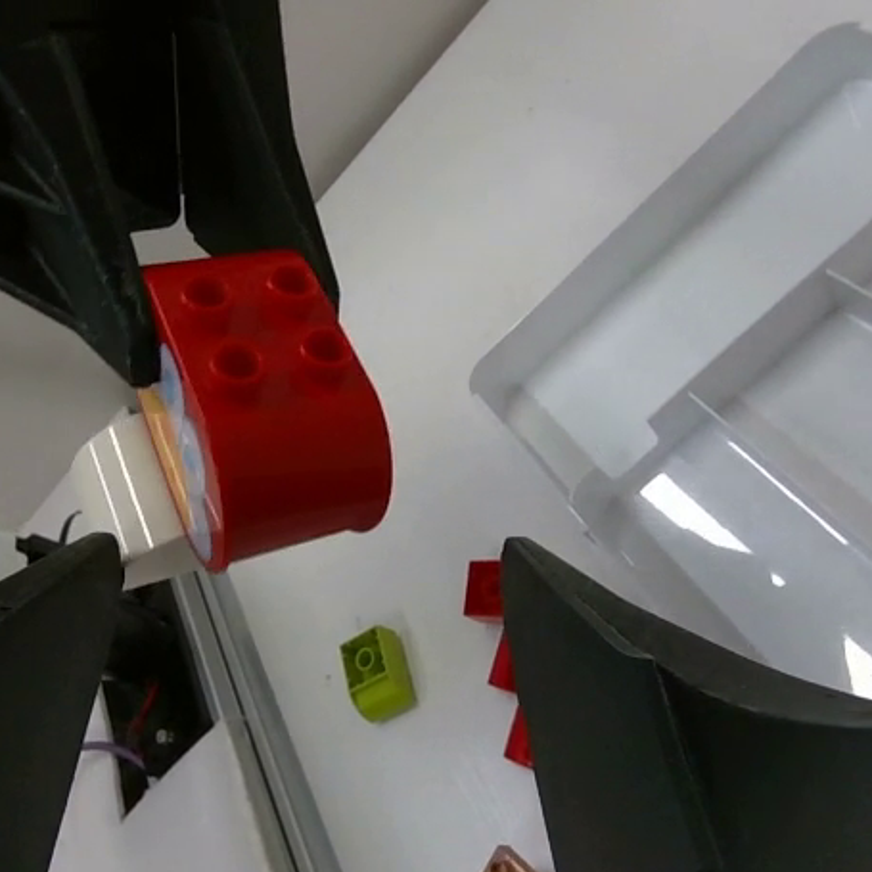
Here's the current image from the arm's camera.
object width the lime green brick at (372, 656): 3.7 centimetres
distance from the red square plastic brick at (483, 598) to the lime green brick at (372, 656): 8.0 centimetres
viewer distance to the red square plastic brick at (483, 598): 41.2 centimetres
